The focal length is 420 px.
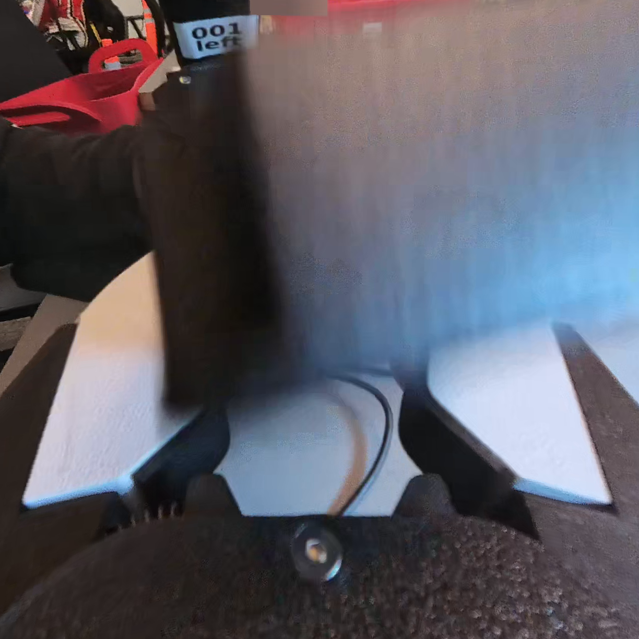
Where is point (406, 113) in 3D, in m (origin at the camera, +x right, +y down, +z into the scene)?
(0.012, -0.029, 0.054)

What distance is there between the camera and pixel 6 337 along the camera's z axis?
452 mm

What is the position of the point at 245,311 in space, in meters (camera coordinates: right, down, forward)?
(-0.011, -0.002, 0.063)

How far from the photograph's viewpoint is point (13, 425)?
71 millimetres

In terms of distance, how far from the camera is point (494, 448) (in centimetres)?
6.9

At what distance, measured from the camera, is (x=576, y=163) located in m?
0.059

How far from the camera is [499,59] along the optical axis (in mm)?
56

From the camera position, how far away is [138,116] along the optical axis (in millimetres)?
713

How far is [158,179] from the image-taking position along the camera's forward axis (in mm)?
67

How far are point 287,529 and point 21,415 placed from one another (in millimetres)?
49

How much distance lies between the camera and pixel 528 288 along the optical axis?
2.38 inches

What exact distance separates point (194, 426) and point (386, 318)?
0.037 m

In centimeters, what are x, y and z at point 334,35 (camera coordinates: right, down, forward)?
(0.2, -3.9, 5.2)

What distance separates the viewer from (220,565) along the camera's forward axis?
2.10 inches
